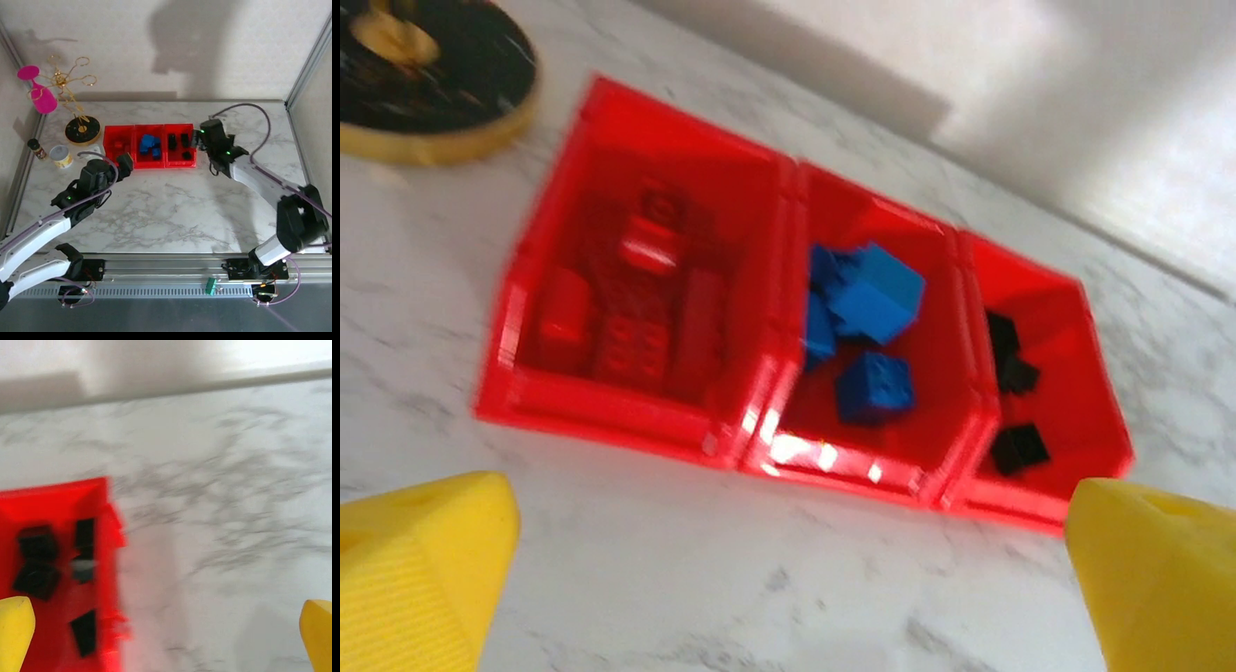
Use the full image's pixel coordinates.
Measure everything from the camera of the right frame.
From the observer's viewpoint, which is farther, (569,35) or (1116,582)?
(569,35)

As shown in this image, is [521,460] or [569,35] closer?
[521,460]

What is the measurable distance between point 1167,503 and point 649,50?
0.475 meters

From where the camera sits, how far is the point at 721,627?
0.857 ft

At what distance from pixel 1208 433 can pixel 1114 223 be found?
10.22 inches

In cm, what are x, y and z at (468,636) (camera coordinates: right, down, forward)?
(-4.8, 4.6, 8.3)

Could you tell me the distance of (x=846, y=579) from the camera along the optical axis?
0.301 meters

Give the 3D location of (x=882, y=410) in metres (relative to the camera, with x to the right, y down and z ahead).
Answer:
(0.057, 0.046, 0.327)

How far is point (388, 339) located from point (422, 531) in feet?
0.765

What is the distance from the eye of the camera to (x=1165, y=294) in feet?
2.113

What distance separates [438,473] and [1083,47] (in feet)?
1.903

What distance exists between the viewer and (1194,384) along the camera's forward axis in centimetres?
57.0

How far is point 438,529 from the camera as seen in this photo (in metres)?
0.076

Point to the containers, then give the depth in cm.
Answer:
(620, 421), 25.1 cm

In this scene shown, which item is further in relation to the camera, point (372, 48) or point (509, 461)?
point (372, 48)

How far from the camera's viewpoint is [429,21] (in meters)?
0.333

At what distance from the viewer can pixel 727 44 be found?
50.6 cm

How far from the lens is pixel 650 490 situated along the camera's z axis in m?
0.278
